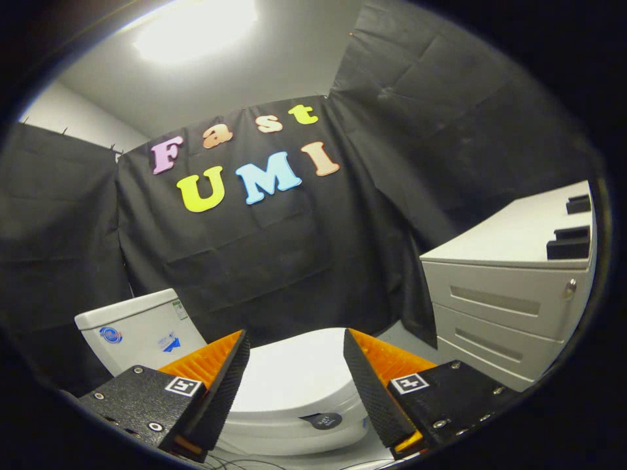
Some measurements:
Can you estimate how far the spot at pixel x=465, y=207 is from the white tank at pixel x=140, y=329? Measure in inches. roughly 49.0 inches
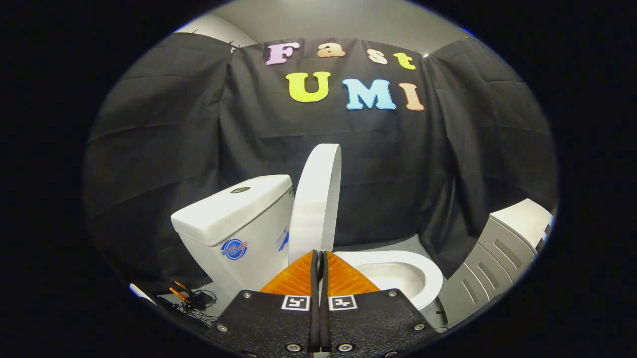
Can you estimate how far the seat at pixel x=398, y=276 is from the cistern at pixel x=234, y=219? Measure in inches. roughly 21.0 inches
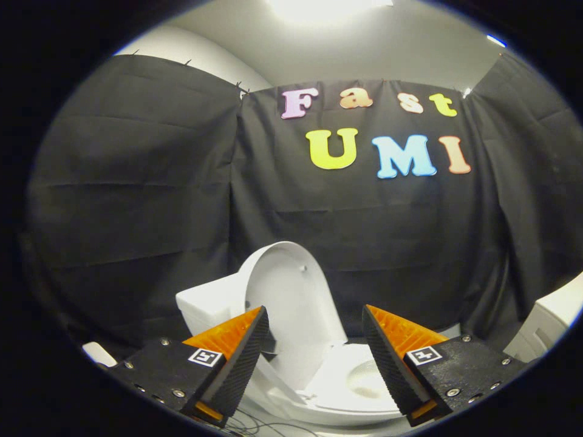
Can you estimate how far the spot at pixel x=423, y=222 is from the white cistern at pixel x=207, y=306? Measure in inches. roughly 44.0 inches
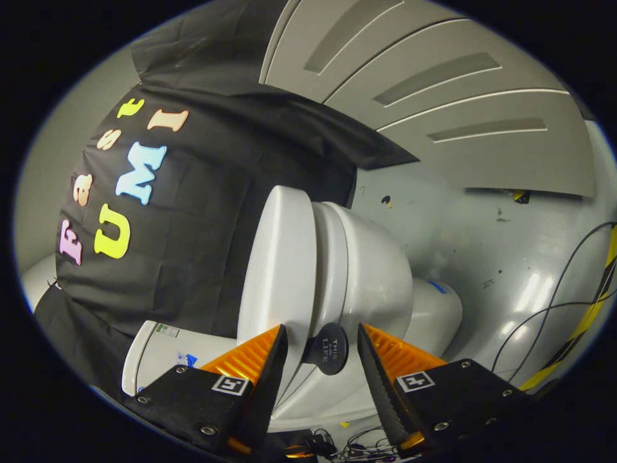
Can you estimate how far the spot at pixel x=246, y=375 is from the grey floor at pixel x=484, y=244? Measure in inches. roughly 21.2 inches
